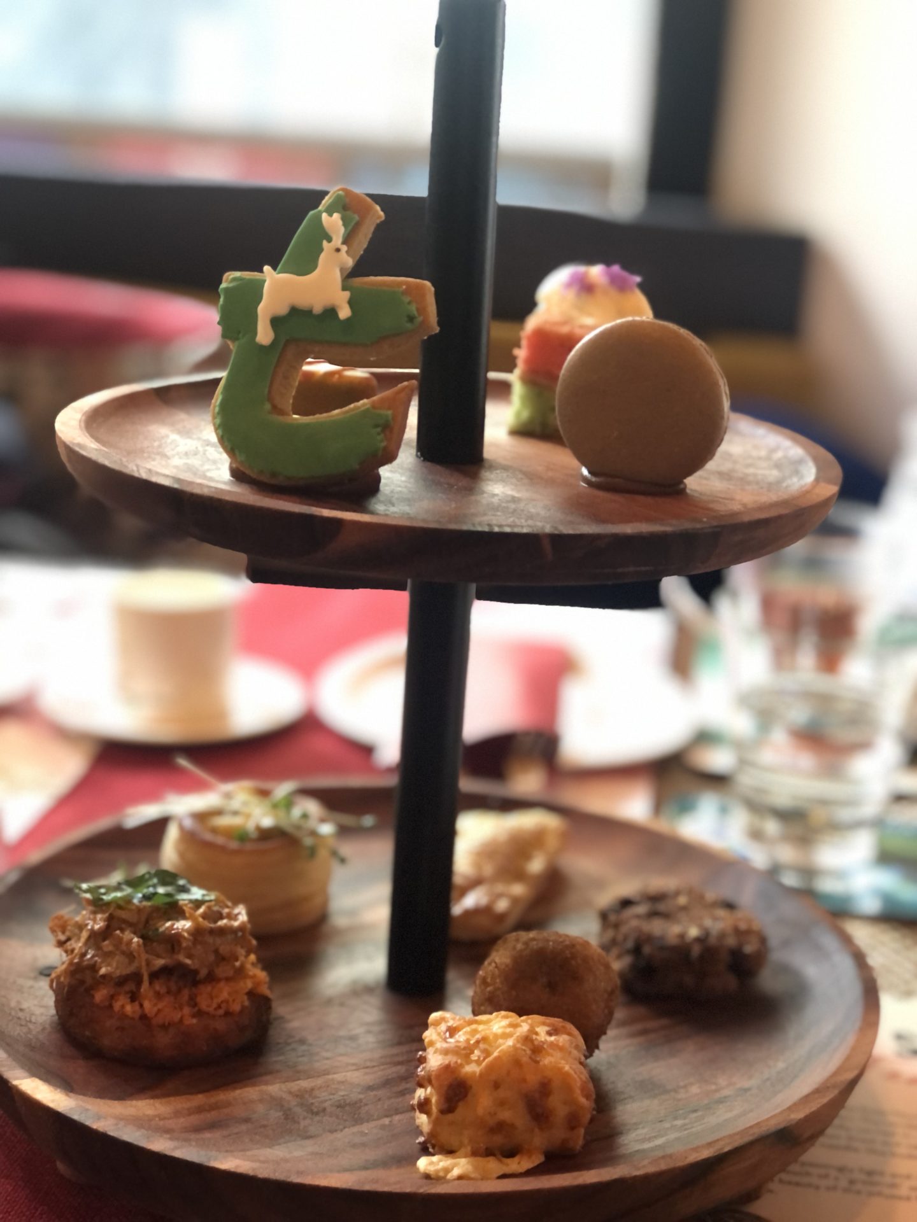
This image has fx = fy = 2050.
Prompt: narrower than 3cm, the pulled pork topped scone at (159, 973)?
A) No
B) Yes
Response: A

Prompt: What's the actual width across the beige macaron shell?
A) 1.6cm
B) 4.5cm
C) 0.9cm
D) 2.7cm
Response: B

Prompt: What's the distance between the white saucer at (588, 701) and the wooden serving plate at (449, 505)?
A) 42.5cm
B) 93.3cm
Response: A

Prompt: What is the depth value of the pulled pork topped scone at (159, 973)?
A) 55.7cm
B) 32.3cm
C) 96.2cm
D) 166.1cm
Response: A

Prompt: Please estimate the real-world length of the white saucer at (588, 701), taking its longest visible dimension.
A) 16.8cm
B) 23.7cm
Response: A

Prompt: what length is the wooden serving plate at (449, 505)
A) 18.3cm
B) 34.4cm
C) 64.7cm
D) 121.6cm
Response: A

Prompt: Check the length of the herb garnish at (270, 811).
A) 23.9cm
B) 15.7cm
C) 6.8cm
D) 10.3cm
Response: C

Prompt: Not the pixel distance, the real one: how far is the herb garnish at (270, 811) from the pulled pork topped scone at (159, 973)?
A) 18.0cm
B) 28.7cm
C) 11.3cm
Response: C

